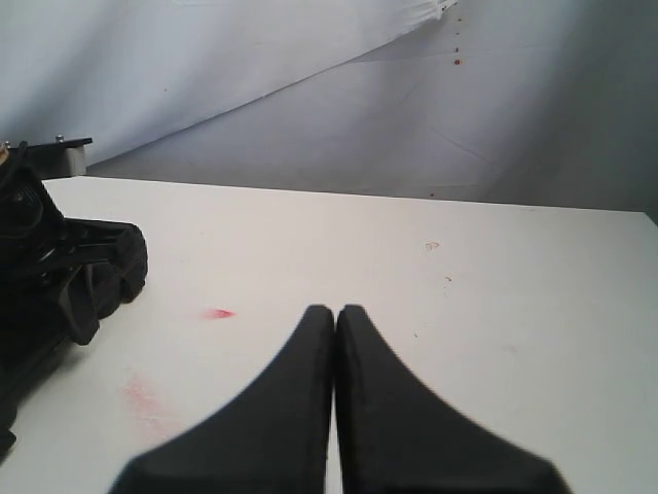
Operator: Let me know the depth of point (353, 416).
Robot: 7.4 centimetres
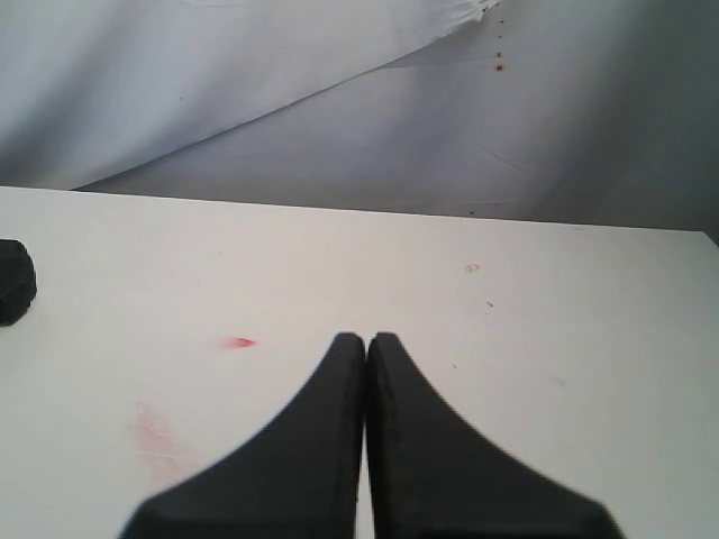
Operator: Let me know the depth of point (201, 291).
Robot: 54.0 centimetres
